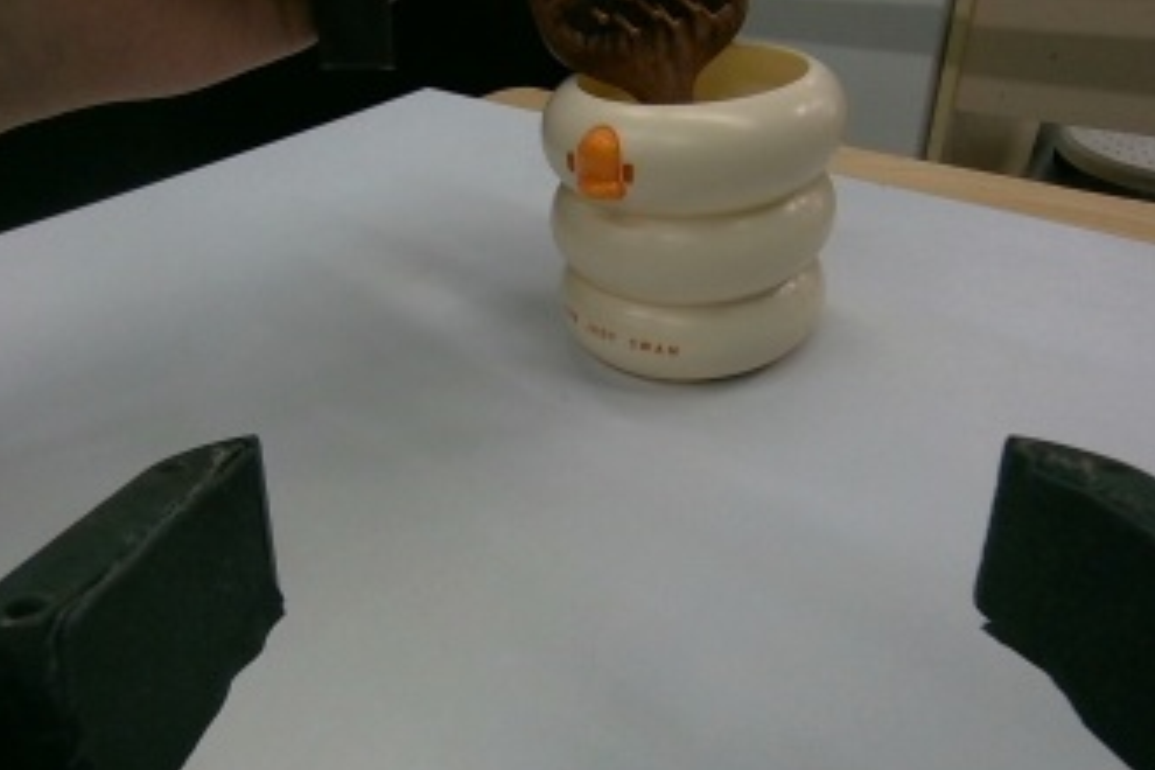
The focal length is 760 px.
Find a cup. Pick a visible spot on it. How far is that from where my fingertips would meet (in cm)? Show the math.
Where the fingertips would meet: pixel (615, 460), depth ≈ 11.2 cm
Cup: pixel (691, 222), depth ≈ 24.5 cm
Forward = object depth - fingertip depth = 24.5 - 11.2 = 13.3 cm
Right of the fingertips ≈ 3.5 cm
Down from the fingertips ≈ -6.9 cm
Straight-line distance = √(forward² + right² + down²) = √(13.3² + 3.5² + (-6.9)²) = 15.4 cm
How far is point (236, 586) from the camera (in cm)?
7.8
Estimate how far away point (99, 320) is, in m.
0.367
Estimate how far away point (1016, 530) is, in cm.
8.4
